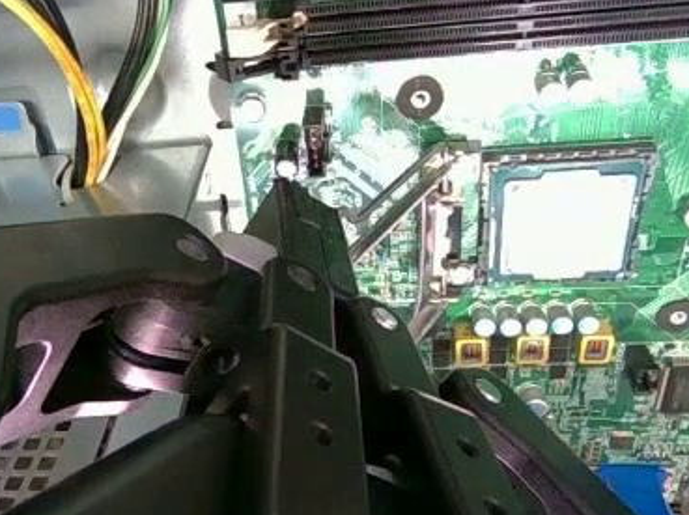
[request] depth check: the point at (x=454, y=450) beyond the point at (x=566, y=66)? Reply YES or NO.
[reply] NO
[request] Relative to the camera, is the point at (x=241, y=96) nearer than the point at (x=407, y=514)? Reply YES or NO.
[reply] NO
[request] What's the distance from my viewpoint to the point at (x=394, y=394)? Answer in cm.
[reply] 10.9 cm
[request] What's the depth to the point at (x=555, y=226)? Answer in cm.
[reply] 21.0 cm
